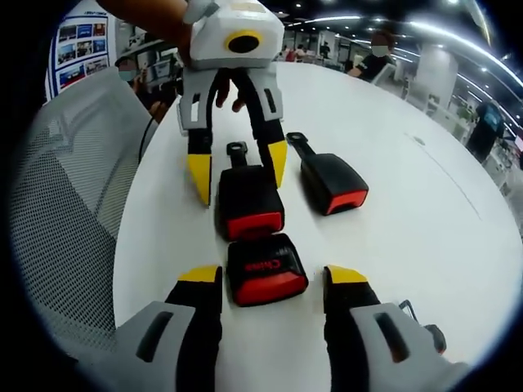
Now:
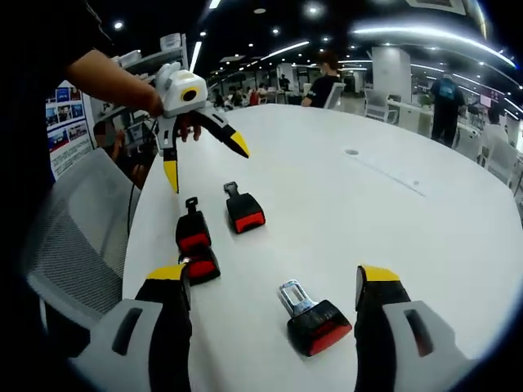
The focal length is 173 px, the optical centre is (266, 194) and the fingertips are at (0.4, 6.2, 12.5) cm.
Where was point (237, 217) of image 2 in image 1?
[335, 193]
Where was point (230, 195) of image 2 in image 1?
[305, 152]
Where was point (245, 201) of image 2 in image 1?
[339, 168]
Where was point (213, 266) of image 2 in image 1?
[296, 275]
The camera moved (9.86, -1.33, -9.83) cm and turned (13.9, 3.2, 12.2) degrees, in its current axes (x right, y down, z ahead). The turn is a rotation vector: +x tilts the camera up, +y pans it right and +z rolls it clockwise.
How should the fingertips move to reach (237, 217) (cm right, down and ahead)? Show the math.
In image 1: (335, 193)
Lens distortion: small
With the camera's turn undone = (335, 193) rotated by (-13.9, -3.2, -12.2) degrees = (328, 221)
Disparity in x = 328 - 237 = 91 px
Pixels from centre = 328 - 266 = 62 px
Depth = (focal length × move right - pixels from centre × move ahead) / disparity = (173 × 9.86 - 62 × (-9.83)) / 91 = (1705.78 - (-609.46)) / 91 = 2315.24 / 91 = 25.4 cm
Right of the camera = (x - centre x) × depth / focal length = (237 - 266) × 25.4 / 173 = -4.3 cm
Down from the camera = (y - centre y) × depth / focal length = (217 - 194) × 25.4 / 173 = 3.4 cm
From the fingertips = (right, down, depth) - fingertips = (-4.3, 3.4, 25.4) - (0.4, 6.2, 12.5) = (-4.7, -2.8, 12.9) cm
Between the fingers? no
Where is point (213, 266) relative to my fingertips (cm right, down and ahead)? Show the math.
In image 1: (296, 275)
Lens distortion: too large to triangulate
Depth by eye ≈ 19.0 cm
Right of the camera ≈ -6.4 cm
Down from the camera ≈ 8.8 cm
From the fingertips = (right, down, depth) - fingertips = (-6.4, 8.8, 19.0) - (0.4, 6.2, 12.5) = (-6.8, 2.6, 6.5) cm
Between the fingers? no
